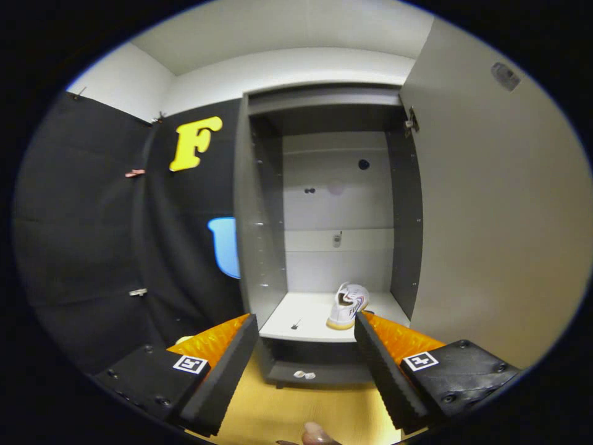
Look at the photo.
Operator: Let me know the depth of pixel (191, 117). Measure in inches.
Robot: I'd say 28.9 inches.
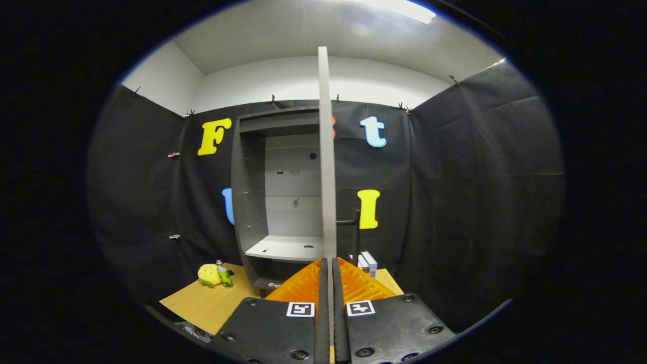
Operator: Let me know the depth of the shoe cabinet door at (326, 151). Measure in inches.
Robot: I'd say 5.4 inches.
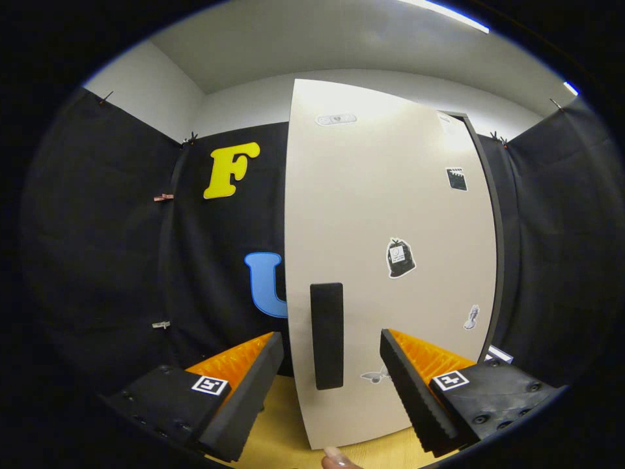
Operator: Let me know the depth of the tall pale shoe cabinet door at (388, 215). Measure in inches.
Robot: I'd say 8.6 inches.
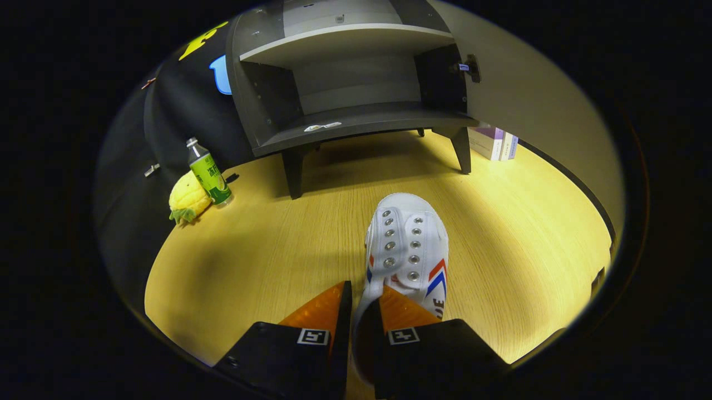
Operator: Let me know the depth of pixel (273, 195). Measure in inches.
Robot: I'd say 11.4 inches.
